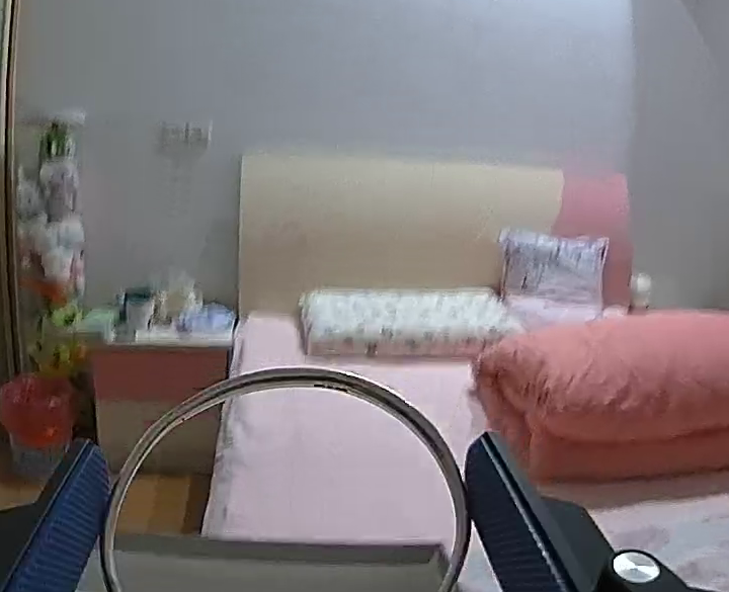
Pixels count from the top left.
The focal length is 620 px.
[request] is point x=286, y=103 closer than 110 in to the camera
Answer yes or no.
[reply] yes
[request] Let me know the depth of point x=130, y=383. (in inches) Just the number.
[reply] 73.2
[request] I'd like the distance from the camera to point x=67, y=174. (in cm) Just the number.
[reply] 188.4
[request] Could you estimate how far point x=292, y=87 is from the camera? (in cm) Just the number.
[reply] 211.0
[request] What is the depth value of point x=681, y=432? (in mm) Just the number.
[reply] 1077
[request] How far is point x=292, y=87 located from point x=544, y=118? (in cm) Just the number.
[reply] 95.2
